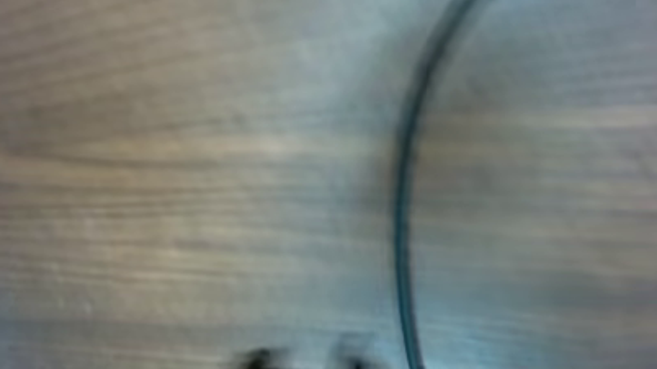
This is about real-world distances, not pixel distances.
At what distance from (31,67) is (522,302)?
19.8 centimetres

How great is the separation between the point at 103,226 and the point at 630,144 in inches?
7.40

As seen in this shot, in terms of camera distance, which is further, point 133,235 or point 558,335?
point 133,235

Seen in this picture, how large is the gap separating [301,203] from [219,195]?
31mm

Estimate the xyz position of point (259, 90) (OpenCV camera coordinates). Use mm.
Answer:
(-24, -32, 183)

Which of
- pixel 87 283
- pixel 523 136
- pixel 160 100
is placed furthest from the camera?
pixel 87 283

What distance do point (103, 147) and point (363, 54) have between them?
0.340 ft

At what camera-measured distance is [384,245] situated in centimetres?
18.6

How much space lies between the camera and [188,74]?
0.186m

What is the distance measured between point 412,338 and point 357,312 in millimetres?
22

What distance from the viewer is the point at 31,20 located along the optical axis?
19.3cm

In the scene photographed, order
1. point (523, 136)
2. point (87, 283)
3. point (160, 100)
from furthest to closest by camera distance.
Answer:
point (87, 283) > point (160, 100) > point (523, 136)

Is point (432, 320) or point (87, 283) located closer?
point (432, 320)

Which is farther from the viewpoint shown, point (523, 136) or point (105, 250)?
point (105, 250)

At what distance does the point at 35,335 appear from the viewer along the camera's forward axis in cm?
22.4

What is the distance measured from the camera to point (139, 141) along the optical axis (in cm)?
19.5

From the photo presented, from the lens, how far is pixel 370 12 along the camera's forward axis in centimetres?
17.0

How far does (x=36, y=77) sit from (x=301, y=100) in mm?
103

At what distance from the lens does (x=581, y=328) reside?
0.180 metres

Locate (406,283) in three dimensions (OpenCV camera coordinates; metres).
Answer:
(0.027, 0.035, 0.187)

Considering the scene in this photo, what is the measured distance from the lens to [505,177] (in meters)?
0.173

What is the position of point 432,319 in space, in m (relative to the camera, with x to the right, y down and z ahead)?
(0.037, 0.048, 0.188)

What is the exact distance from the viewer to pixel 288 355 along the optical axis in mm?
202
